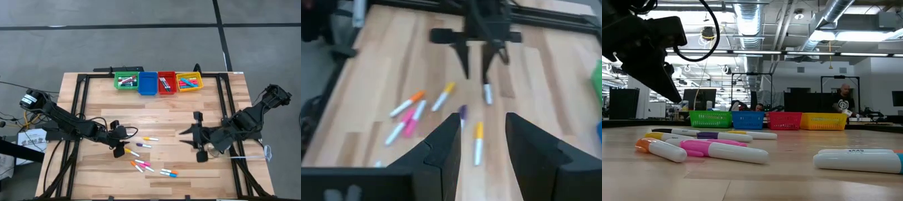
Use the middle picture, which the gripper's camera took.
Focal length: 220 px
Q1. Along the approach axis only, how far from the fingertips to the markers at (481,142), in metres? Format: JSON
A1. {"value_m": 0.268}

